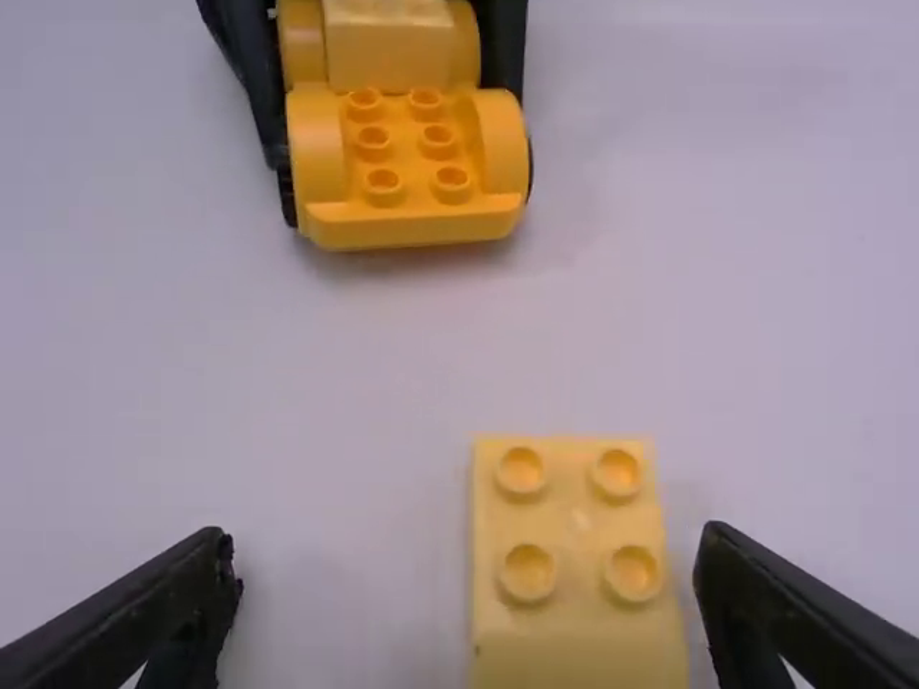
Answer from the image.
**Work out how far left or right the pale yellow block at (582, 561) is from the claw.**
19 mm right

